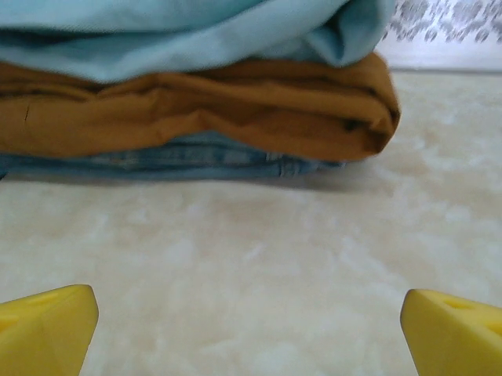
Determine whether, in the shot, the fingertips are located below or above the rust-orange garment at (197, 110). Below.
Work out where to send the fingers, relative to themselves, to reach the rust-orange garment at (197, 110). Left 1.4 inches; up 1.1 inches; forward 5.6 inches.
